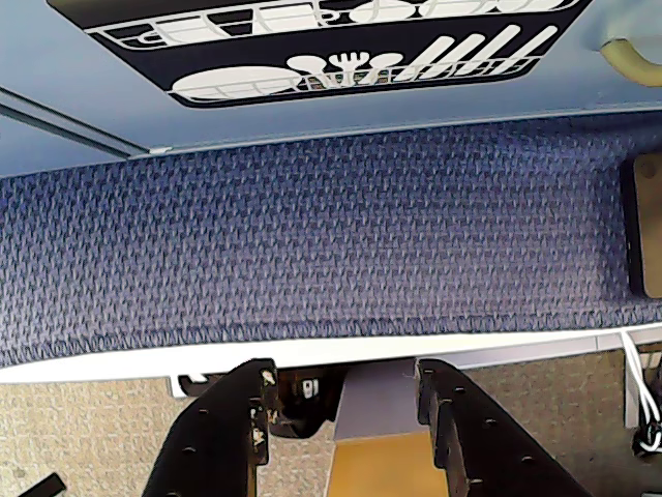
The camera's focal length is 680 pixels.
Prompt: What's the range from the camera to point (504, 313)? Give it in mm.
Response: About 270 mm.

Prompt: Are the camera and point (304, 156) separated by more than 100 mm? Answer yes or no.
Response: yes

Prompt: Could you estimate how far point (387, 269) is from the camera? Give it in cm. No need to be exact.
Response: Somewhere near 26 cm.

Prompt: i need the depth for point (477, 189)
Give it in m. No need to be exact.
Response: About 0.26 m from the camera.

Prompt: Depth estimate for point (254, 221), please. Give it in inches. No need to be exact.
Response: About 10 in from the camera.

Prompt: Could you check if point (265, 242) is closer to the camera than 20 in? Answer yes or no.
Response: yes

